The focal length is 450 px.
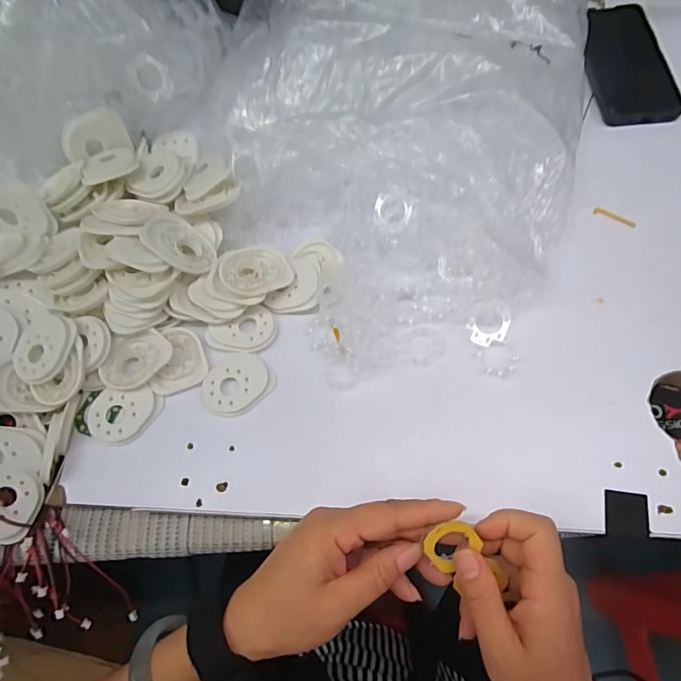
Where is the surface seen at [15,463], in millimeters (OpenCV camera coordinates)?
(-257, 101, 361)

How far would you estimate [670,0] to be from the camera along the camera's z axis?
0.556 m

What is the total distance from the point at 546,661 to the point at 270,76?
0.488 metres

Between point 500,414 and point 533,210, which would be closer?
point 500,414

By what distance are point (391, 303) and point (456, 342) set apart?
6.4 centimetres

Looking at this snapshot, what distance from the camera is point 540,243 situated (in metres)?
0.381

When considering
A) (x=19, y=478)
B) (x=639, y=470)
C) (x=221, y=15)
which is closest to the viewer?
(x=639, y=470)

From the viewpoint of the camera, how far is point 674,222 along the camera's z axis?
41.7 cm

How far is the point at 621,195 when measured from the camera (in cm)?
43.6

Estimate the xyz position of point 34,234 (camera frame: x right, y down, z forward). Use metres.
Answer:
(-0.263, -0.086, 0.417)

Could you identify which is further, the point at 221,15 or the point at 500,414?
the point at 221,15

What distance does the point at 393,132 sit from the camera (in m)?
0.367

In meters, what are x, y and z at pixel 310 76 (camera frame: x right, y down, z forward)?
(-0.023, -0.224, 0.422)

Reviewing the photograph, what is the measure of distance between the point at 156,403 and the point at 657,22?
0.666 meters

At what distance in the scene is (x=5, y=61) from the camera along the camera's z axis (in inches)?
16.46

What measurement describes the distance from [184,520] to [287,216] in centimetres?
28.1

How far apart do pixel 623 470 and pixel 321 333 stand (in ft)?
0.850

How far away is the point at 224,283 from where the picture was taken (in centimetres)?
38.0

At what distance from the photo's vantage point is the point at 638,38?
51.3 cm

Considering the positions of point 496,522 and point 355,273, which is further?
point 355,273

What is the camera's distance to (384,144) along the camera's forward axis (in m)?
0.365

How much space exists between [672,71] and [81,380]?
0.649m

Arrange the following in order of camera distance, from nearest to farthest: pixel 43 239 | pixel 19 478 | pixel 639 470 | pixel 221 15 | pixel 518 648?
pixel 518 648
pixel 639 470
pixel 19 478
pixel 43 239
pixel 221 15
